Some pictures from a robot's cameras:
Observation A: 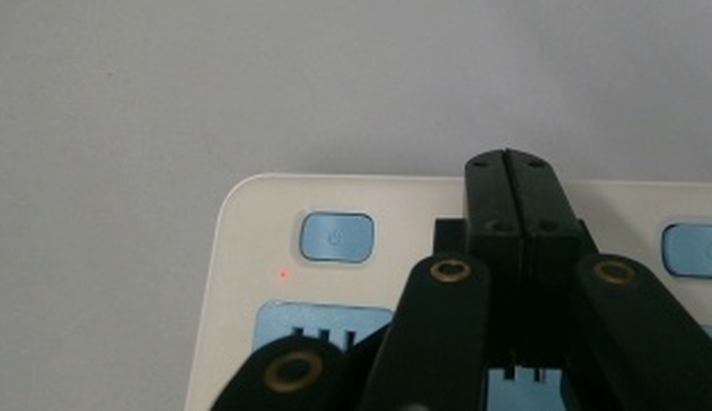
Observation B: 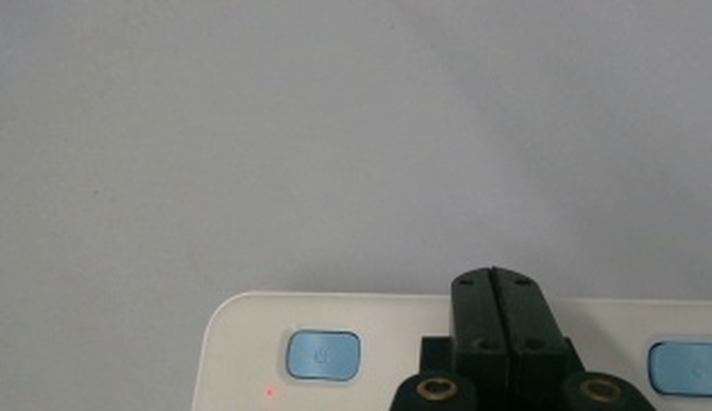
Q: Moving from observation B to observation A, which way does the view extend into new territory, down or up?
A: Down.
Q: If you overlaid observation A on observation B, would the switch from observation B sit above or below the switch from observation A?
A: Below.
